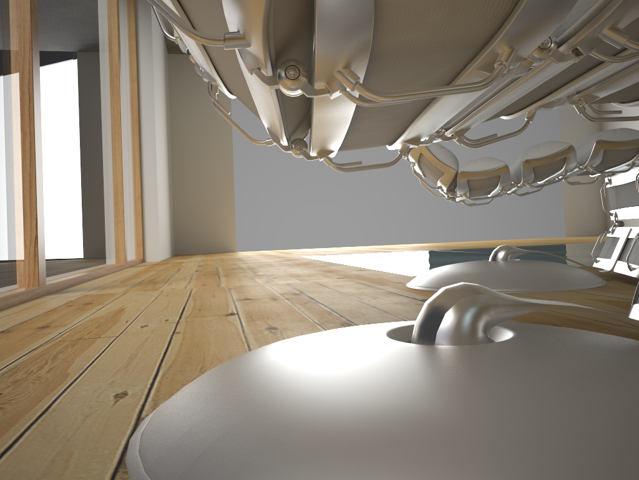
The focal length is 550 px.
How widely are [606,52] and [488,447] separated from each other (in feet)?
1.07

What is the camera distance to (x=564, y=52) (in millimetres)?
354

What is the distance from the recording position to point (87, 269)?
2.57m

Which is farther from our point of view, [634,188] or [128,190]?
[128,190]

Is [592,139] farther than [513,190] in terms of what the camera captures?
No

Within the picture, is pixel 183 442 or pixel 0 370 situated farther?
pixel 0 370

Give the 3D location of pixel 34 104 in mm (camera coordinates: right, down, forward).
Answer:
(-921, -383, 1788)

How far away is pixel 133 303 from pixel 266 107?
1112 millimetres

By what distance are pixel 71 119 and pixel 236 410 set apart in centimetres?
229

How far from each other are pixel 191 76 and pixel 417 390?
6905 mm

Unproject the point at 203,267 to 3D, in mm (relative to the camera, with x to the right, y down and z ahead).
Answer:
(-676, 259, 3229)

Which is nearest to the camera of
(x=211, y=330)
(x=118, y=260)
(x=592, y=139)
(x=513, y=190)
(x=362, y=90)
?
(x=362, y=90)

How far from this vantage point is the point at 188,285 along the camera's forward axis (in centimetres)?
196

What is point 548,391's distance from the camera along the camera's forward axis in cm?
35

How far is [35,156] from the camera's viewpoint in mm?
1780

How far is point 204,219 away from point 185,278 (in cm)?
449

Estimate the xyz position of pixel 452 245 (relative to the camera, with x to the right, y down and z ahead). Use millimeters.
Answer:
(1369, 231, 5685)

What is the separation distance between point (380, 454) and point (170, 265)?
11.9 ft

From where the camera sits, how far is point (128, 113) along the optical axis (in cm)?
417

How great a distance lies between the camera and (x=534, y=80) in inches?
16.8

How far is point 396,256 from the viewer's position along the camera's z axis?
12.1 ft

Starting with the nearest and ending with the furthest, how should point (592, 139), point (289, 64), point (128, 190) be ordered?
point (289, 64) → point (592, 139) → point (128, 190)

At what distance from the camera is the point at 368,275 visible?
2.12 m
